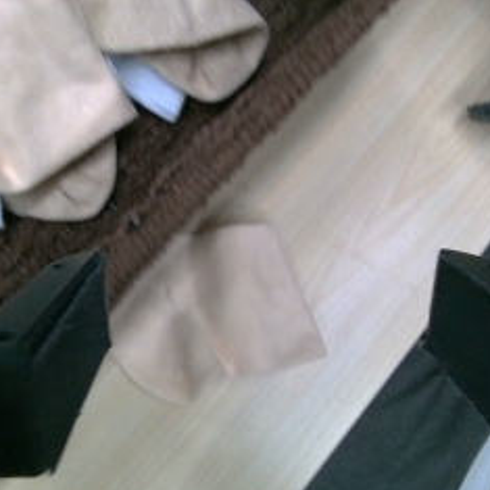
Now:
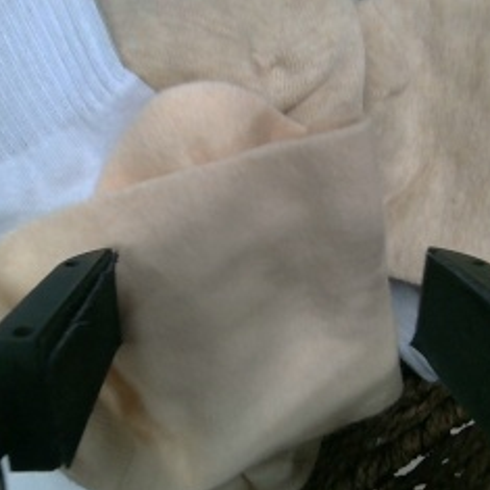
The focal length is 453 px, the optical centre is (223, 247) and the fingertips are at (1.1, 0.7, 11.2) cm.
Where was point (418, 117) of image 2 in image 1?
out of view
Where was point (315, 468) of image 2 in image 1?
[115, 189]
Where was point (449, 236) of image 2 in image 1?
[137, 19]
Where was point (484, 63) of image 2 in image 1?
out of view
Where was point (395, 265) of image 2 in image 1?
[111, 43]
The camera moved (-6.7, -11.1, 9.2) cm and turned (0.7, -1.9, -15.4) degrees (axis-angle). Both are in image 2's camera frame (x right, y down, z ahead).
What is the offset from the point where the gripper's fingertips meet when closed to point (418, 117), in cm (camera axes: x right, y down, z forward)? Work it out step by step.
Match in image 1: out of view, so can't triangulate
Depth by eye ≈ 12.8 cm
Right of the camera = (x − centre x) × depth ÷ focal length = (418 − 223) × 12.8 ÷ 453 = 5.5 cm
Down from the camera = (y − centre y) × depth ÷ focal length = (117 − 247) × 12.8 ÷ 453 = -3.7 cm
Offset = (right, down, depth) − fingertips = (5.5, -3.7, 12.8) − (1.1, 0.7, 11.2) = (4.4, -4.4, 1.6) cm
Between the fingers? no
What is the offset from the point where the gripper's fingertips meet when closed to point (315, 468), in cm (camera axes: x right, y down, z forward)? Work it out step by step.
Match in image 1: (115, 189)
Lens distortion: small
Without the rotation = (115, 189) rotated by (-0.7, 1.9, 15.4) degrees = (149, 171)
Shift in y = 171 − 468 = -297 px
Pixels from centre = 171 − 247 = -76 px
Depth = (focal length × move down − pixels from centre × move ahead) ÷ shift = (453 × (-11.1) − (-76) × 9.2) ÷ (-297) = (-5028.3 − (-699.2)) ÷ (-297) = -4329.1 ÷ (-297) = 14.6 cm
Right of the camera = (x − centre x) × depth ÷ focal length = (315 − 223) × 14.6 ÷ 453 = 3.0 cm
Down from the camera = (y − centre y) × depth ÷ focal length = (468 − 247) × 14.6 ÷ 453 = 7.1 cm
Offset = (right, down, depth) − fingertips = (3.0, 7.1, 14.6) − (1.1, 0.7, 11.2) = (1.9, 6.4, 3.4) cm
Between the fingers? no
